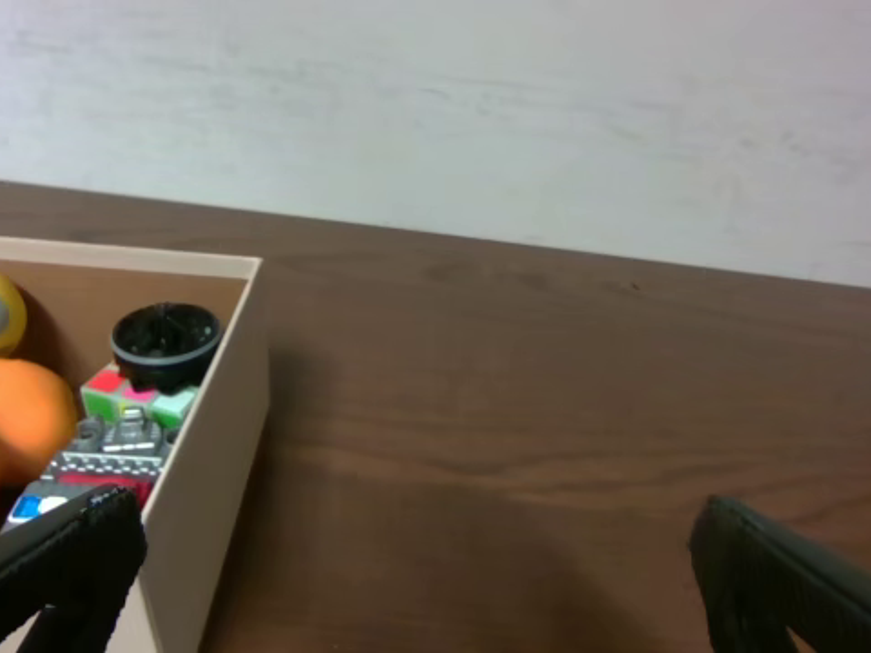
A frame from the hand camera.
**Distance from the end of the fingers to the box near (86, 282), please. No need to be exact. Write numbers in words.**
two hundred eighty-one millimetres

